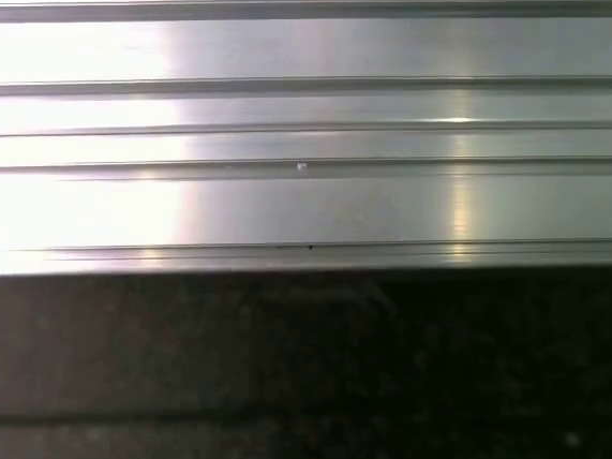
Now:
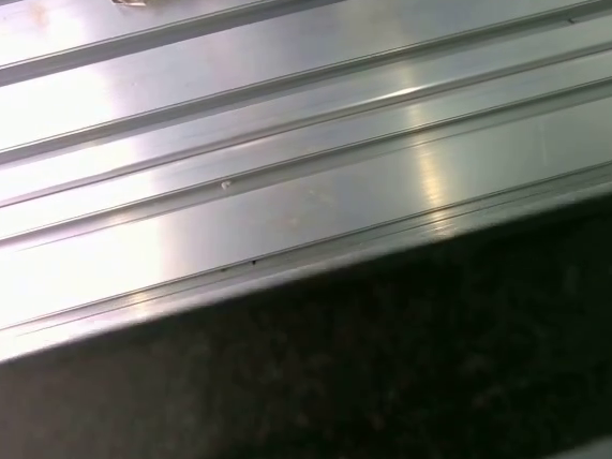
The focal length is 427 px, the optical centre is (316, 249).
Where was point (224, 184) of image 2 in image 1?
[300, 166]
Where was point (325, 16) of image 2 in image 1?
[434, 27]
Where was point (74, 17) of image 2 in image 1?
out of view
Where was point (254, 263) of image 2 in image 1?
[311, 248]
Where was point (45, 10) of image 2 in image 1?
out of view
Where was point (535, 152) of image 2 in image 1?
[609, 206]
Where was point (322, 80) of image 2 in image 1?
[416, 88]
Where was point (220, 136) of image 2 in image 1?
[306, 119]
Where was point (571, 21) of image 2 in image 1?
out of view
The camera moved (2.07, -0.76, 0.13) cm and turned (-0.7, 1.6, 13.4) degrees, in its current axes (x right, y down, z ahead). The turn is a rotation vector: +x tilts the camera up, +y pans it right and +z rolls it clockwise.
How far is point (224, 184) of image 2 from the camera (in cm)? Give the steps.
Same point in image 1: (300, 166)
Lens distortion: small
Corrected for the turn = (300, 166) rotated by (0.7, -1.6, -13.4) degrees = (269, 168)
Shift in x = 269 - 224 = 45 px
Pixels from centre = 269 - 316 = -47 px
Depth = (focal length · move right - pixels from centre · move ahead) / shift = (427 · 2.07 - (-47) · 0.13) / 45 = (883.89 - (-6.11)) / 45 = 890 / 45 = 19.8 cm
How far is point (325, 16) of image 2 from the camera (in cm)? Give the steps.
Same point in image 1: (434, 27)
Lens distortion: small
Corrected for the turn = (434, 27) rotated by (0.7, -1.6, -13.4) degrees = (367, 2)
Shift in x = 367 - 325 = 42 px
Pixels from centre = 367 - 316 = 51 px
Depth = (focal length · move right - pixels from centre · move ahead) / shift = (427 · 2.07 - 51 · 0.13) / 42 = (883.89 - 6.63) / 42 = 877.26 / 42 = 20.9 cm
